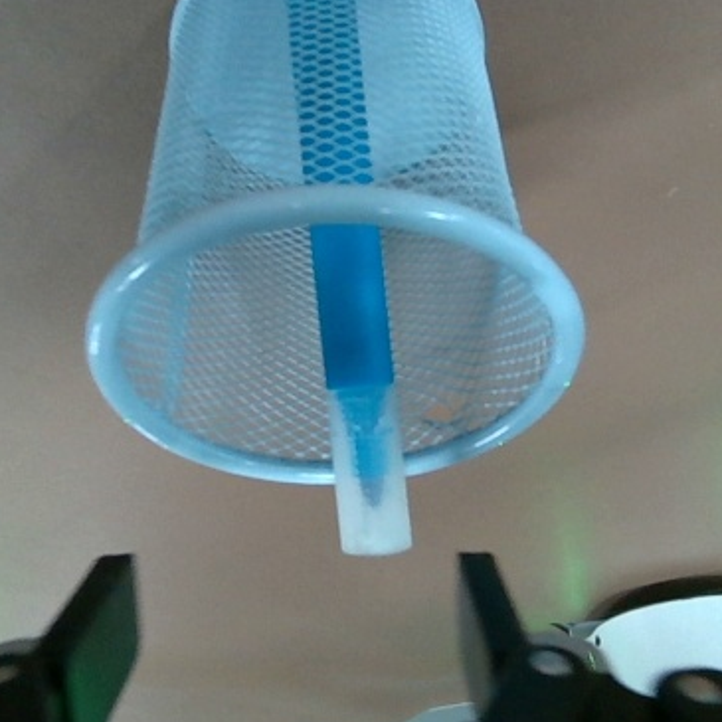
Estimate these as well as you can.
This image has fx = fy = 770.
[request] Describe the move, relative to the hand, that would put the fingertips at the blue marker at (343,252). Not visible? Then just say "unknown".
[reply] 0.4 inches right / 2.8 inches up / 0.3 inches forward
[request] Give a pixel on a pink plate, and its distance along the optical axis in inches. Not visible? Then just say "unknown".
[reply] unknown
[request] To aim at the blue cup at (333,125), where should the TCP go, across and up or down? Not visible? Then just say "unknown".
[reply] 0.3 inches right / 3.7 inches up
